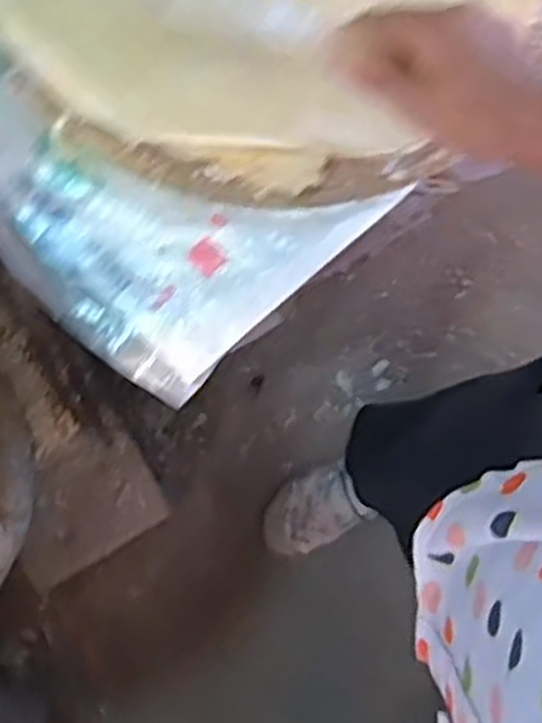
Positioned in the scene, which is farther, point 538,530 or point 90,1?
point 90,1

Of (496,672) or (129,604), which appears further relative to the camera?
(129,604)

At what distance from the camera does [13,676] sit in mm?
1159

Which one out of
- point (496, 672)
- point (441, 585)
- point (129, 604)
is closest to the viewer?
point (496, 672)

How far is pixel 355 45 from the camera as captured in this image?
0.460 meters

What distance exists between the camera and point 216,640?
1241 millimetres

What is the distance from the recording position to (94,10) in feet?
1.836

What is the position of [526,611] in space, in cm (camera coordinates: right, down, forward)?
(10.8, 10.5, 38.6)

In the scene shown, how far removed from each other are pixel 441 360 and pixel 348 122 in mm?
749

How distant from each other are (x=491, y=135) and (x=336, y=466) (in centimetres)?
77.3

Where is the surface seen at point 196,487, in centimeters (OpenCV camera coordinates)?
(-10.2, 17.1, 124.3)

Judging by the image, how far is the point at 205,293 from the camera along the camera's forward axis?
57.2 cm

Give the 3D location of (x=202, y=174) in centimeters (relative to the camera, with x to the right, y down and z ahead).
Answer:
(-4.4, -12.0, 57.5)

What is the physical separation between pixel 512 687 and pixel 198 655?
91.7 cm

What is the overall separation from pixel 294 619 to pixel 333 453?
0.795 ft

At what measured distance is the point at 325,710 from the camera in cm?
123.5

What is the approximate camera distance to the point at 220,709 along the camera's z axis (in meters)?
1.231

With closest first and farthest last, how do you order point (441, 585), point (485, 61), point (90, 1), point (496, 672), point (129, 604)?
point (496, 672) < point (485, 61) < point (441, 585) < point (90, 1) < point (129, 604)

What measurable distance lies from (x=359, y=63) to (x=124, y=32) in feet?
0.581

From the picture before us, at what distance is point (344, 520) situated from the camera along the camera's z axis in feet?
3.840

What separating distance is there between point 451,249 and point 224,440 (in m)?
0.416

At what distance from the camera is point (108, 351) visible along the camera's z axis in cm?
56.5

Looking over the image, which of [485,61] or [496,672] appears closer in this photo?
[496,672]
